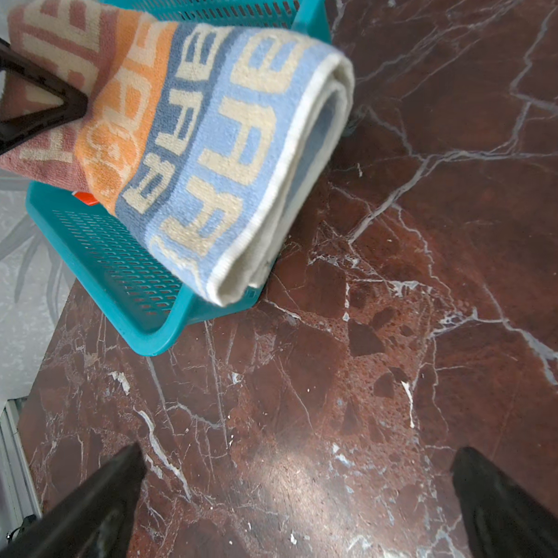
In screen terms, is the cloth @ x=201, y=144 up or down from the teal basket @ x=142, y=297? up
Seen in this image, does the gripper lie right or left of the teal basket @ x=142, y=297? right
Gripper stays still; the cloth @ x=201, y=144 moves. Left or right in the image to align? right
